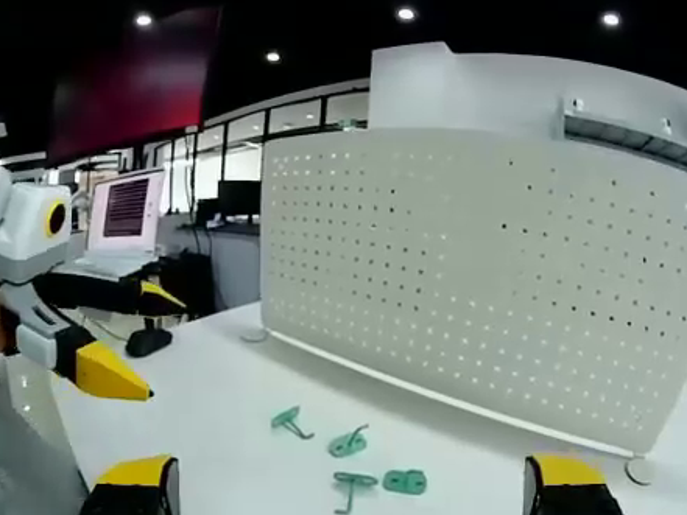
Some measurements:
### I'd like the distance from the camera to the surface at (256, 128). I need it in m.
approximately 4.649 meters

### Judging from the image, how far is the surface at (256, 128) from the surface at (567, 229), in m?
approximately 5.013 meters

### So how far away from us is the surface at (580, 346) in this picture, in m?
approximately 0.311 meters

